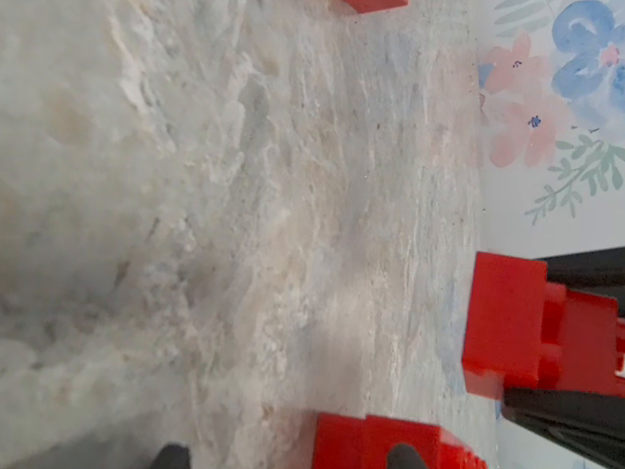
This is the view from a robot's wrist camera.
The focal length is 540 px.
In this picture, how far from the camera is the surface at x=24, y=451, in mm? Around 74 millimetres.
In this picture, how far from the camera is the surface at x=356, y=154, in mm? Around 202 millimetres.
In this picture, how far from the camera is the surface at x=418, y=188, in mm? Around 301 millimetres.
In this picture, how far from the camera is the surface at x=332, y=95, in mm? Around 178 millimetres.
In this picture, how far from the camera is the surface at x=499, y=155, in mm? Around 640 millimetres.
